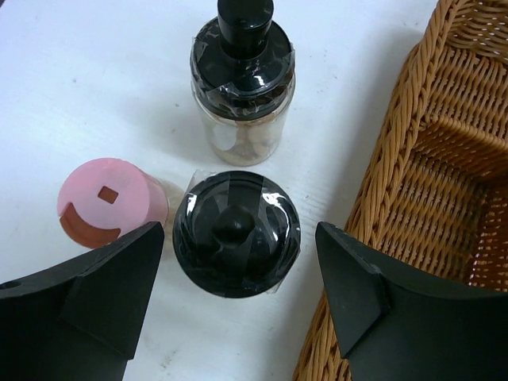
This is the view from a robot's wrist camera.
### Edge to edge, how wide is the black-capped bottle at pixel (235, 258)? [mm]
Edge to edge, the black-capped bottle at pixel (235, 258) spans 62 millimeters.

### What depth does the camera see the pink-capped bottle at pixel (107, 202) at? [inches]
The range from the camera to the pink-capped bottle at pixel (107, 202) is 6.0 inches.

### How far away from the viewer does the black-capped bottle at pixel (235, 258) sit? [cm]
The black-capped bottle at pixel (235, 258) appears at a camera distance of 14.0 centimeters.

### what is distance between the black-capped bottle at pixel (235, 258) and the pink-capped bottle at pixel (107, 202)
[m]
distance from the black-capped bottle at pixel (235, 258) to the pink-capped bottle at pixel (107, 202) is roughly 0.069 meters

